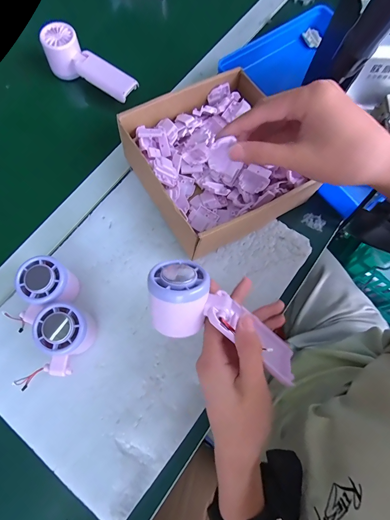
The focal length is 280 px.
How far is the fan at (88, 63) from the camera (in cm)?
44.6
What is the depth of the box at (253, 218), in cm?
38.3
